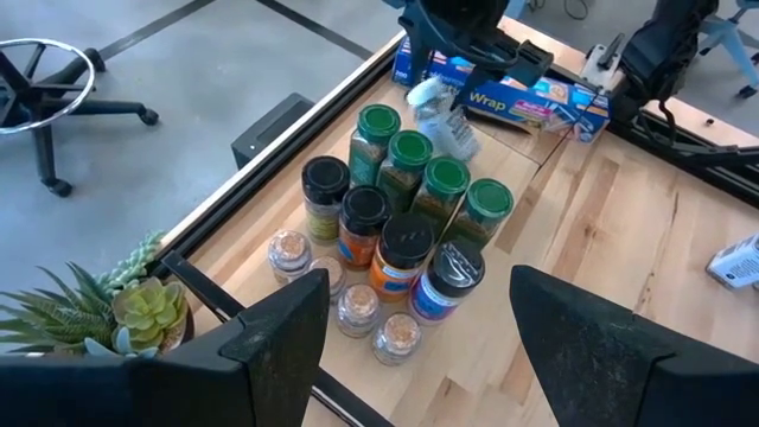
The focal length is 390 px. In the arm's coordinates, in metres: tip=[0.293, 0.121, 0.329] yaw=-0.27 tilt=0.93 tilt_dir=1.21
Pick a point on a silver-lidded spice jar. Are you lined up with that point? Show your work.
Silver-lidded spice jar: pixel (288, 244)
Where the gripper would land if it went straight down: (354, 415)
Error right in the image: about -0.071 m
Error up in the image: about 0.131 m
Image right, in the arm's axes = (cos(yaw), sin(yaw)) = (cos(-0.27), sin(-0.27)) = (0.964, -0.267)
Image up, in the arm's axes = (-sin(yaw), cos(yaw)) = (0.267, 0.964)
Move = error right * image right + error up * image up = -0.071 * (0.964, -0.267) + 0.131 * (0.267, 0.964) = (-0.033, 0.145) m
Target = tip + move = (0.293, 0.121) + (-0.033, 0.145) = (0.260, 0.266) m
Distance to move = sqrt((-0.033)^2 + 0.145^2) = 0.149 m
Lined up (within 0.02 m)? 0.149 >= 0.02, so no
